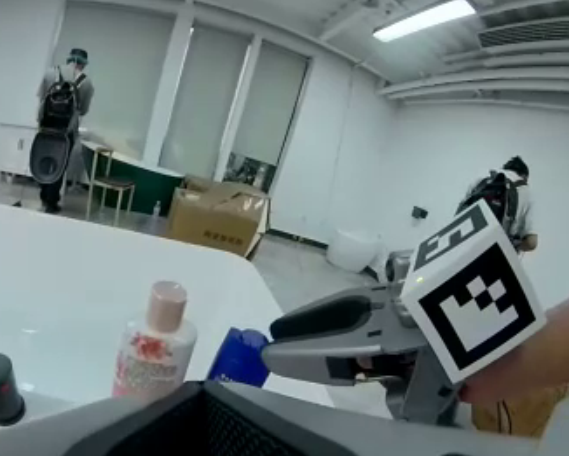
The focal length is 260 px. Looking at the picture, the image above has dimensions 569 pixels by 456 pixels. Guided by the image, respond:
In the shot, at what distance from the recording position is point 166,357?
17.9cm

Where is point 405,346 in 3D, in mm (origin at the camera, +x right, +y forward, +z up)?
(75, 150, -67)

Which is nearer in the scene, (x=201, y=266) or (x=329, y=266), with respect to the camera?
(x=201, y=266)

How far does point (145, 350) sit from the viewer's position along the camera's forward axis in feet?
0.562

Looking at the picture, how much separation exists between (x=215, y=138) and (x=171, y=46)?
138.1 cm

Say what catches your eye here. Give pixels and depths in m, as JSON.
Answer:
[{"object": "blue bottle", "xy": [238, 357], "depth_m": 0.208}, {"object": "pink-capped bottle", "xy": [156, 345], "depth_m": 0.174}]

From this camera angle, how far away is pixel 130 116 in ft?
9.822

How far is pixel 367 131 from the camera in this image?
13.380 ft

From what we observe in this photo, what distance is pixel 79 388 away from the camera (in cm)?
57.4

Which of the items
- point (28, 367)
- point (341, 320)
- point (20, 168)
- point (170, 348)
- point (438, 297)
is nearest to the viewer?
point (438, 297)

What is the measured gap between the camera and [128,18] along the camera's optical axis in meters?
2.601

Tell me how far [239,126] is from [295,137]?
2.617 ft

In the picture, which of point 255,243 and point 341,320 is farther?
point 255,243

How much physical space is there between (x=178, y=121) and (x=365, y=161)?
2829 mm

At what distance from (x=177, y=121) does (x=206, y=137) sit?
0.466 m

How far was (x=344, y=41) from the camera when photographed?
333.4cm

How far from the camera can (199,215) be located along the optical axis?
217.7 cm

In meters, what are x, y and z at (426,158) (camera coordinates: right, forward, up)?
(1.923, 3.548, 0.925)
